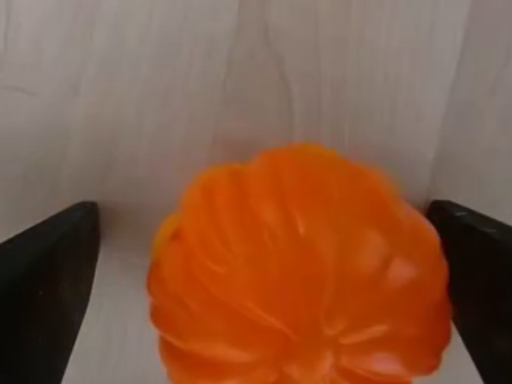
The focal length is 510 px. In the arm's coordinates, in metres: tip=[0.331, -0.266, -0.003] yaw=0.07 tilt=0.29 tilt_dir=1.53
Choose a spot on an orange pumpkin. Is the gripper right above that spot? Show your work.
Orange pumpkin: pixel (300, 301)
Where the gripper would land: (249, 223)
Gap right in the image ≈ 0.004 m
Gap up in the image ≈ -0.005 m
Image right, in the arm's axes = (cos(yaw), sin(yaw)) = (cos(0.07), sin(0.07)) = (0.998, 0.070)
Image up, in the arm's axes = (-sin(yaw), cos(yaw)) = (-0.070, 0.998)
Move = gap right × image right + gap up × image up = 0.004 × (0.998, 0.070) + (-0.005) × (-0.070, 0.998) = (0.004, -0.005) m
New position = tip + move = (0.331, -0.266) + (0.004, -0.005) = (0.335, -0.271) m
Distance to move = √(0.004² + (-0.005)²) = 0.006 m
Lined up (within 0.02 m)? 0.006 < 0.02, so yes
